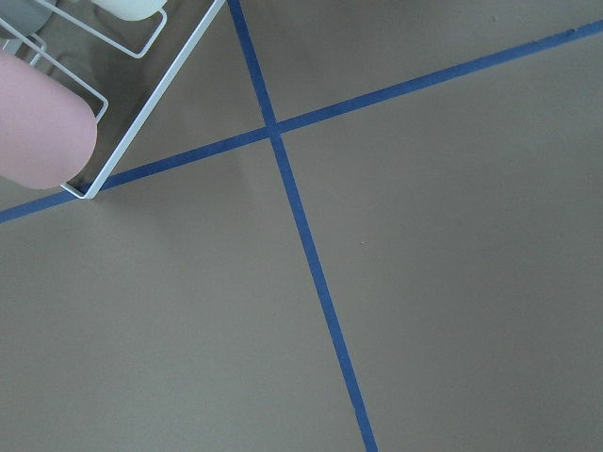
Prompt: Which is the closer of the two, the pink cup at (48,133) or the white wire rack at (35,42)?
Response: the pink cup

